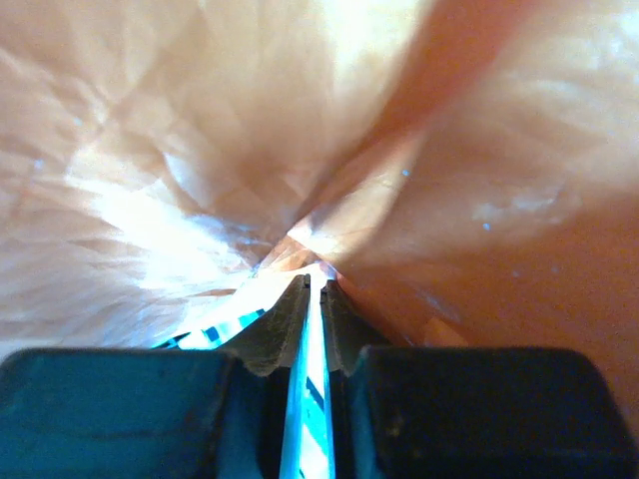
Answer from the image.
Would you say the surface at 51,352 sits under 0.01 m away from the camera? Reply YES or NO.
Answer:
NO
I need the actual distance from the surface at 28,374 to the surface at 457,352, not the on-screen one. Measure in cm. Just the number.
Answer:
3.7
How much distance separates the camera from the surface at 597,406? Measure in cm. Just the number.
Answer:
3.1
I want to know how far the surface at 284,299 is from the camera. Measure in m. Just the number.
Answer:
0.117
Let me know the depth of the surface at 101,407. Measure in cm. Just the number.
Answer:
3.1
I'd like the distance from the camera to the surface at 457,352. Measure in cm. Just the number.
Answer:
3.4
